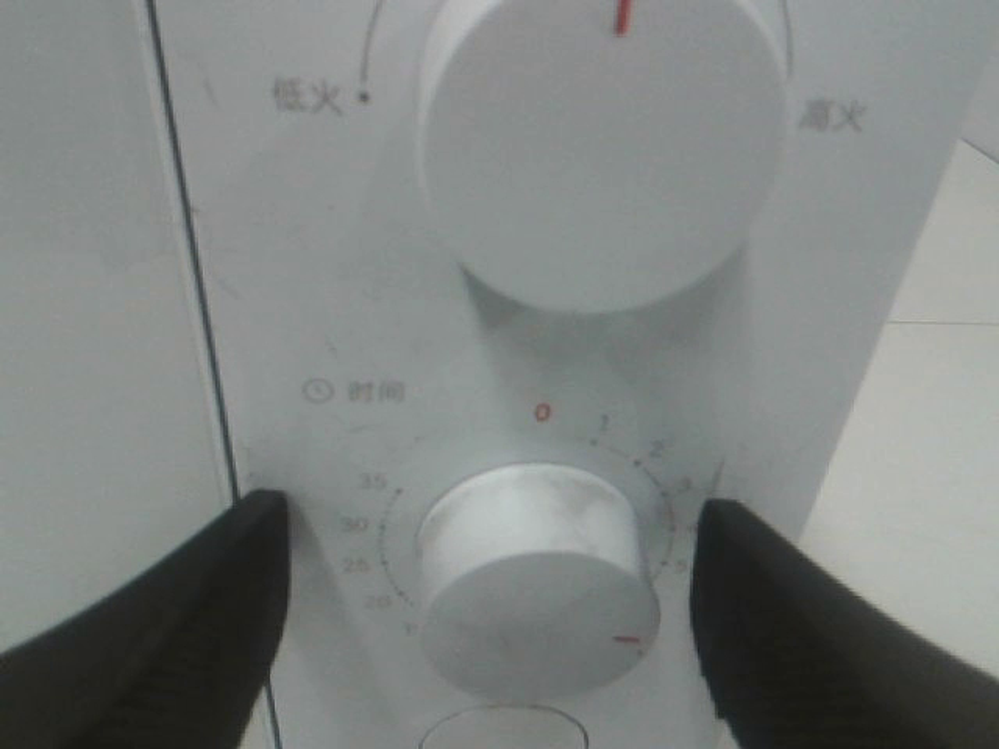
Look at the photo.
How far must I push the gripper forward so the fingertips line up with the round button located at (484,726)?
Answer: 19 mm
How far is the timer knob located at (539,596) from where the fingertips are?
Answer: 10 mm
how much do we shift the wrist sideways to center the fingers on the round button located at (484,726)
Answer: Left 3 mm
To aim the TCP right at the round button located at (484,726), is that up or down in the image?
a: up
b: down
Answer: b
